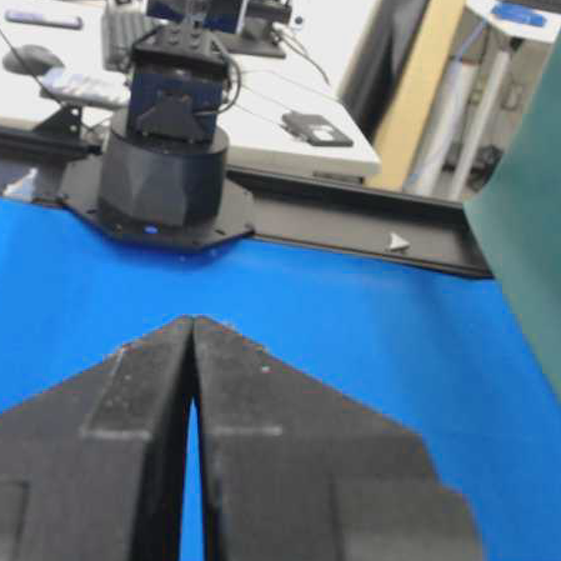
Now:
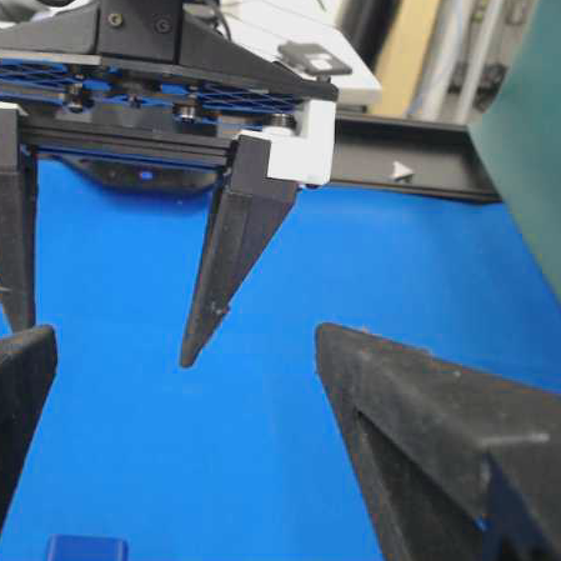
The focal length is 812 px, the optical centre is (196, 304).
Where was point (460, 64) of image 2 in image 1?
[455, 144]
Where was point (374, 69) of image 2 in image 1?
[373, 142]
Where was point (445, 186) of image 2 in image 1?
[439, 260]
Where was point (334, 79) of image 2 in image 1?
[334, 150]
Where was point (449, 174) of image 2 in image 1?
[443, 248]
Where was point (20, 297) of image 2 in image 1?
moved
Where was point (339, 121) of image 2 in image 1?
[338, 191]
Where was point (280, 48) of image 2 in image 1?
[284, 117]
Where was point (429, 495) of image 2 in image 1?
on the gripper
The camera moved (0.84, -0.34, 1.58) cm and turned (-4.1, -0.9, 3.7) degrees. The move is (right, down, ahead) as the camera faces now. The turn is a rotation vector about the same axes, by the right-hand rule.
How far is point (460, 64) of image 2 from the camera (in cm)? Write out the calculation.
Match in image 1: (455, 144)
Lens distortion: small
Without the rotation = (455, 144) rotated by (4.1, 0.9, -3.7) degrees = (461, 64)
Parallax in x = 461 - 460 = 1 px, too small to triangulate
Depth ~ 257.3 cm
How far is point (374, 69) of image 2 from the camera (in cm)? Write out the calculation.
Match in image 1: (373, 142)
Lens distortion: small
Without the rotation = (373, 142) rotated by (4.1, 0.9, -3.7) degrees = (377, 68)
Parallax in x = 377 - 374 = 3 px, too small to triangulate
Depth ~ 241.2 cm
